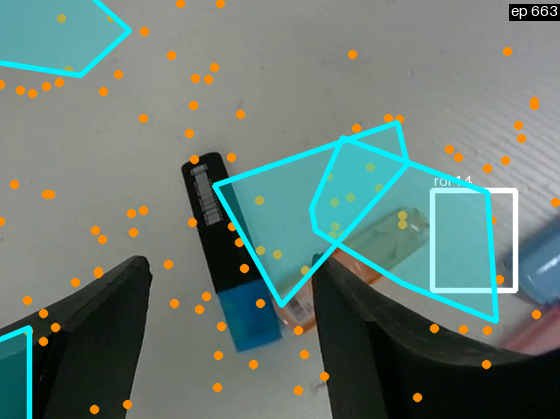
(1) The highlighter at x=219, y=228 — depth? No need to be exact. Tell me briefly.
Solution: About 24 centimetres from the camera.
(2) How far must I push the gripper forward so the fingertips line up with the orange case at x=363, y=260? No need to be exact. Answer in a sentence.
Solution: That'd be 4 centimetres.
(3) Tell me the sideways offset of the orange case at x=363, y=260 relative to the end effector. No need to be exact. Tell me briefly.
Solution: 6 centimetres to the right.
